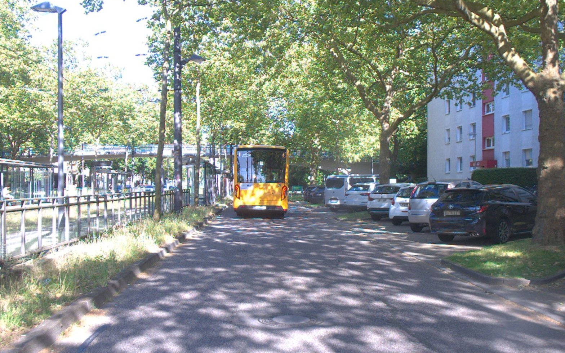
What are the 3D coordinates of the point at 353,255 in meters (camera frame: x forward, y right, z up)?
(12.76, 1.55, -1.65)

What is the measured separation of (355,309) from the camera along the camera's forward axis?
7.10 meters

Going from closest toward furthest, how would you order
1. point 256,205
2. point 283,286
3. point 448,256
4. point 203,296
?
point 203,296, point 283,286, point 448,256, point 256,205

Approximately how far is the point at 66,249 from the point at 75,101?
38538 mm

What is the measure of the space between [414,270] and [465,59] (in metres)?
22.8

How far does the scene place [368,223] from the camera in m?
22.8

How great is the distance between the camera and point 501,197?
14989 millimetres

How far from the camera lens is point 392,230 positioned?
18.8m

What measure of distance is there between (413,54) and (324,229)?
1506 cm

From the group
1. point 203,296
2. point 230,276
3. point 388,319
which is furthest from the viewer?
point 230,276

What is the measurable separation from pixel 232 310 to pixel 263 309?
1.24 ft

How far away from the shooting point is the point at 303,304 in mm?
7353

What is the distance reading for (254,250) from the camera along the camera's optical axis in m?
13.3

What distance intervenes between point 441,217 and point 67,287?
10.3 metres

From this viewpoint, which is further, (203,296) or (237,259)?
(237,259)

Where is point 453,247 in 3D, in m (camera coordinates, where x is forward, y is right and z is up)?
(13.79, 4.01, -1.59)

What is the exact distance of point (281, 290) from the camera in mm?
8598

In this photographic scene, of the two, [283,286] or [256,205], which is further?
[256,205]

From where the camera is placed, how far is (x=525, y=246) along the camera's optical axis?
12.1 m

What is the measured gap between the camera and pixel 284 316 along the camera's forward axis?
6.78 metres

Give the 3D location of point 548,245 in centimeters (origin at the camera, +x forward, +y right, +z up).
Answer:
(1198, 541, -134)

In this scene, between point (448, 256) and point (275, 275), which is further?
point (448, 256)

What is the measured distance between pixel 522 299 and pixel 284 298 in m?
3.20
